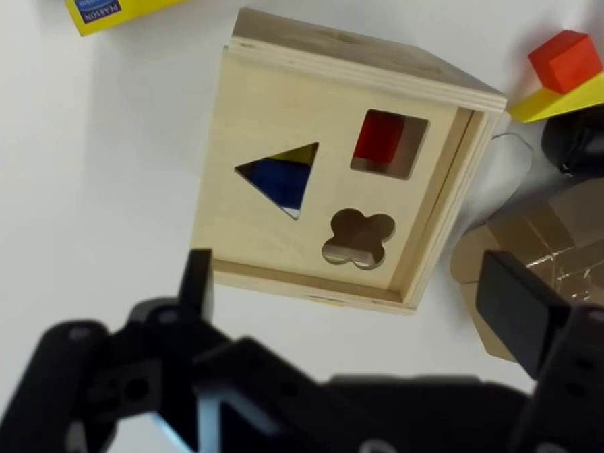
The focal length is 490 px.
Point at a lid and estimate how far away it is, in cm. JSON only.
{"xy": [331, 177], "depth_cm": 27.7}
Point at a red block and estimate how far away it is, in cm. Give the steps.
Location: (565, 62)
Opposite edges: (552, 39), (580, 84)
Span in pixels = sqrt((580 - 552)**2 + (84 - 39)**2) = 53 px
Actual span ~ 3.9 cm
Distance = focal length * actual span / span in pixels = 490 * 3.9 / 53 = 36.1 cm
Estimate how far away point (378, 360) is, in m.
0.505
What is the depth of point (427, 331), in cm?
48.6
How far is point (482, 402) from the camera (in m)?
0.090
